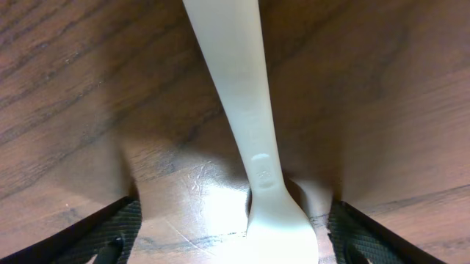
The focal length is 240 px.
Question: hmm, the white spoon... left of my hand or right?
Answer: Right, no doubt.

